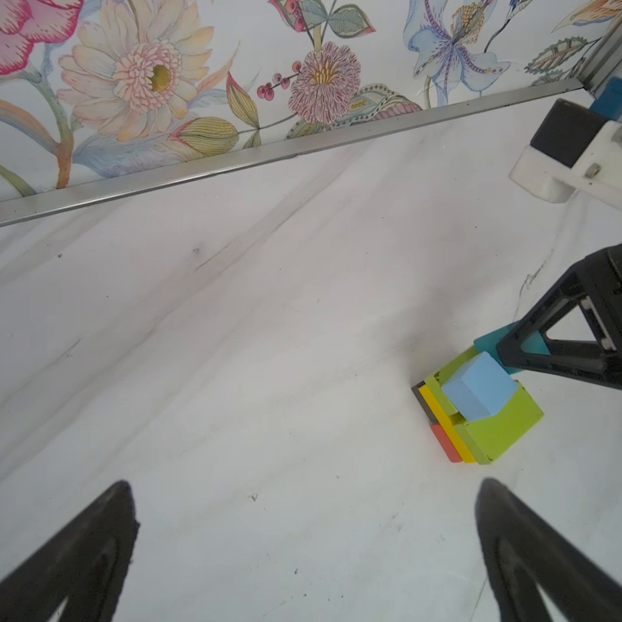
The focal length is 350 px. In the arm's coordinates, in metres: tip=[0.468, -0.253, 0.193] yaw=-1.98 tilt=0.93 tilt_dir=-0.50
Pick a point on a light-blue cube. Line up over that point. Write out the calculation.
Light-blue cube: pixel (479, 387)
Where the gripper would land: (273, 495)
Offset right in the image ≈ 0.130 m
Offset up in the image ≈ 0.059 m
Image right, in the arm's axes = (cos(yaw), sin(yaw)) = (cos(-1.98), sin(-1.98)) = (-0.398, -0.917)
Image up, in the arm's axes = (-sin(yaw), cos(yaw)) = (0.917, -0.398)
Move = offset right × image right + offset up × image up = 0.130 × (-0.398, -0.917) + 0.059 × (0.917, -0.398) = (0.002, -0.143) m
Goal = tip + move = (0.468, -0.253) + (0.002, -0.143) = (0.470, -0.396) m
Length of the move = √(0.002² + (-0.143)²) = 0.143 m
Lined up already (within 0.02 m)? 0.143 ≥ 0.02, so no
